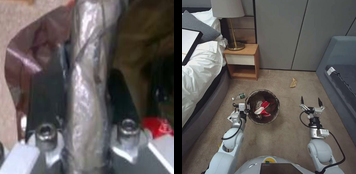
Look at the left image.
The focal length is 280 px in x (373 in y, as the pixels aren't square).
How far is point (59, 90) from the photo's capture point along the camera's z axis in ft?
0.40

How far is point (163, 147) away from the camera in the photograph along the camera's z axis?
0.303 ft

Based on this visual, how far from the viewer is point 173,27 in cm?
19.3

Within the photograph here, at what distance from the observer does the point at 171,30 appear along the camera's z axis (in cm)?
19.6

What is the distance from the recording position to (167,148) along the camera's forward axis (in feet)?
0.30

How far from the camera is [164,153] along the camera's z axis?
0.298 feet

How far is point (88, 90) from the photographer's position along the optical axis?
0.10 meters

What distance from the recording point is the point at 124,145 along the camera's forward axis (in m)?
0.10
